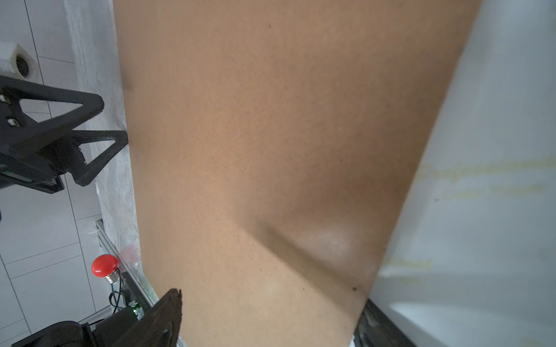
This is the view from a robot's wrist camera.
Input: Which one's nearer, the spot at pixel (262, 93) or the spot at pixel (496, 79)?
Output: Going with the spot at pixel (496, 79).
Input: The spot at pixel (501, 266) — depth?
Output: Its depth is about 6.7cm.
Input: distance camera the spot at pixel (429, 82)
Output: The camera is 6.6cm from the spot at pixel (429, 82).
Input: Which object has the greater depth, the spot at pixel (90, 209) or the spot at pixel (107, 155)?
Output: The spot at pixel (90, 209) is farther.
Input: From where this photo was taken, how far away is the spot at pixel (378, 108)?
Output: I'd estimate 7.4cm.
